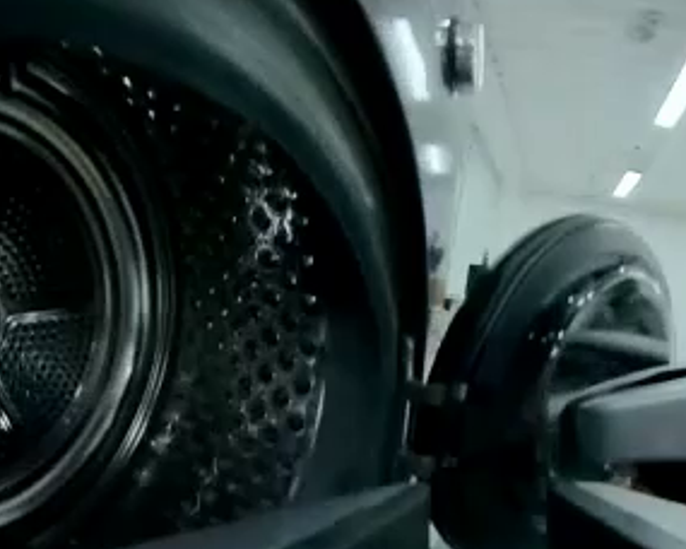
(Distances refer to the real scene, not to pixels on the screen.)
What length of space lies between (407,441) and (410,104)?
27.1 cm

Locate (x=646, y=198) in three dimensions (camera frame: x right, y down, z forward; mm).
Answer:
(4528, -1353, 4289)

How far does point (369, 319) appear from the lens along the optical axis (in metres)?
0.275

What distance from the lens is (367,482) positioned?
0.294 m

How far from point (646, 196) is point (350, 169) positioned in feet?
20.367

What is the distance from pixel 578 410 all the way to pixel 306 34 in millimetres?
192

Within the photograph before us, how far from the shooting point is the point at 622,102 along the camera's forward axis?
2576mm

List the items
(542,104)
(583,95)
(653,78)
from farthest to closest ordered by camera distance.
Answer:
(542,104)
(583,95)
(653,78)

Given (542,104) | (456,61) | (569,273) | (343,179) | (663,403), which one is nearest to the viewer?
(663,403)

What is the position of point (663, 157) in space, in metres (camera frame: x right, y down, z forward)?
(3.571, -1.543, 3.090)

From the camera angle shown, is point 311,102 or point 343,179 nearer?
point 311,102

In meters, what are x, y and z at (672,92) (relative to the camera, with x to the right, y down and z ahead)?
(2.150, -1.412, 1.737)

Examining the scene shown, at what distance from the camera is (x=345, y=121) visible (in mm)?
189

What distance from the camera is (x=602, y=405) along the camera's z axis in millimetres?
105

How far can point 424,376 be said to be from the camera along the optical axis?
1.034 ft

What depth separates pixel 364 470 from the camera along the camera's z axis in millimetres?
297

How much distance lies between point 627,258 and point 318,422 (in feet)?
1.252

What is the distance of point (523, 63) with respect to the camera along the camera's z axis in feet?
8.908

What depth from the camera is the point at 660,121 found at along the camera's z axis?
2123mm

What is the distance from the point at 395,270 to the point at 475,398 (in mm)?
134

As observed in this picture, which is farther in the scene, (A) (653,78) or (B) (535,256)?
(A) (653,78)

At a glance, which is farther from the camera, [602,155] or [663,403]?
[602,155]

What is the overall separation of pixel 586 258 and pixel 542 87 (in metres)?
3.526
